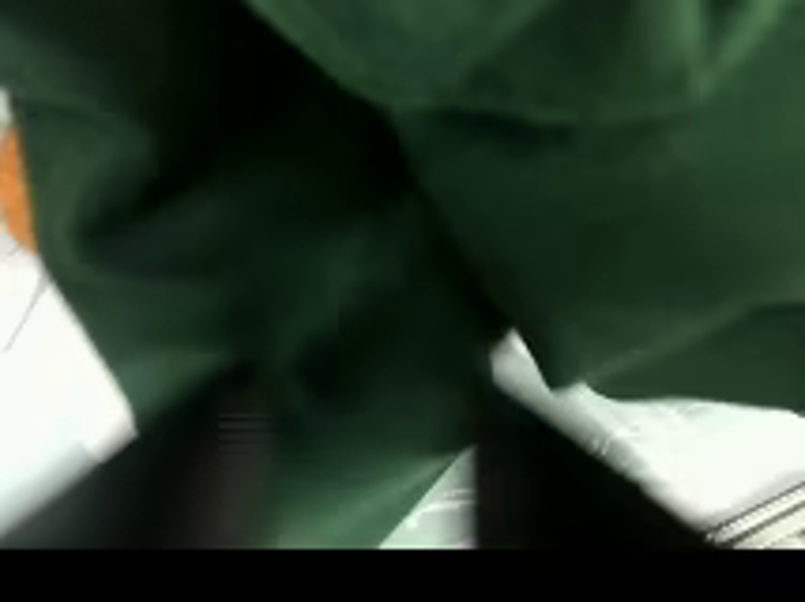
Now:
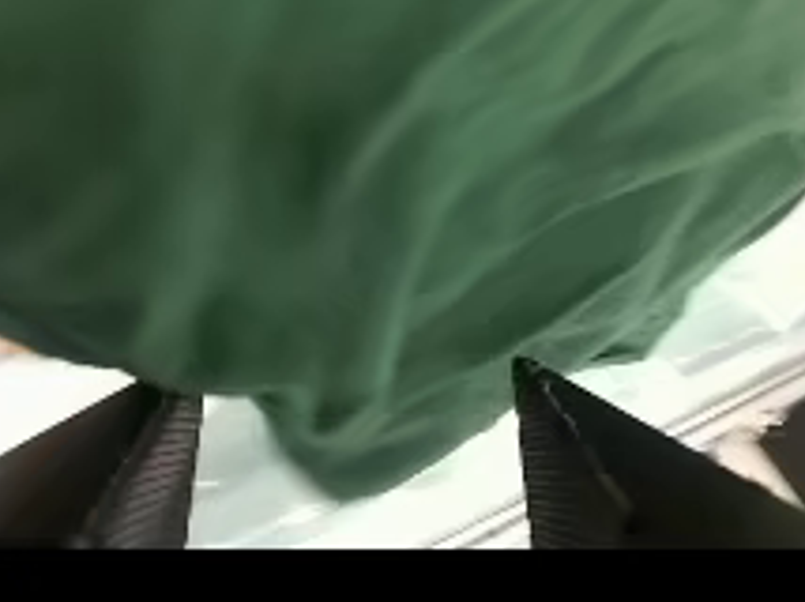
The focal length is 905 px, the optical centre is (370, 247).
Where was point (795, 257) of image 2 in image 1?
out of view
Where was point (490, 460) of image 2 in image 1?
[661, 443]
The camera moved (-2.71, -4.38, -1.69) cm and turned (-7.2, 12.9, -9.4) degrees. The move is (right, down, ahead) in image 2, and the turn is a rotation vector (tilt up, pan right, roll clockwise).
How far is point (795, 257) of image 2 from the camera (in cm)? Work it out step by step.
Match in image 1: out of view, so can't triangulate
Depth by eye ≈ 39.3 cm
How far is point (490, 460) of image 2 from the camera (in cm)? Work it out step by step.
Match in image 1: (661, 443)
Lens distortion: small
With the camera's turn undone = (661, 443) rotated by (7.2, -12.9, 9.4) degrees = (421, 347)
Disparity in y = 347 − 460 = -113 px
Pixels from centre = 347 − 247 = 100 px
Depth = (focal length × move down − pixels from centre × move ahead) ÷ disparity = (905 × (-4.38) − 100 × (-1.69)) ÷ (-113) = (-3963.9 − (-169)) ÷ (-113) = -3794.9 ÷ (-113) = 33.6 cm
